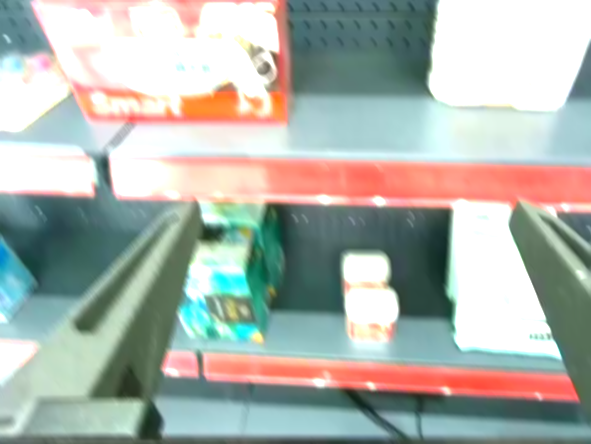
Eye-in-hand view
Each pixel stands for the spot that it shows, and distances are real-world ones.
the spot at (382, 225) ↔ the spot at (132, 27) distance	56.9 cm
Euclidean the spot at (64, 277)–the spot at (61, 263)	4.1 cm
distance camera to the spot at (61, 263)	95.7 cm
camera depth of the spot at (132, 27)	43.7 cm
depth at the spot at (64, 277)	93.5 cm
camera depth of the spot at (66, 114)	53.4 cm
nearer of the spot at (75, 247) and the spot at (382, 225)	The spot at (382, 225)
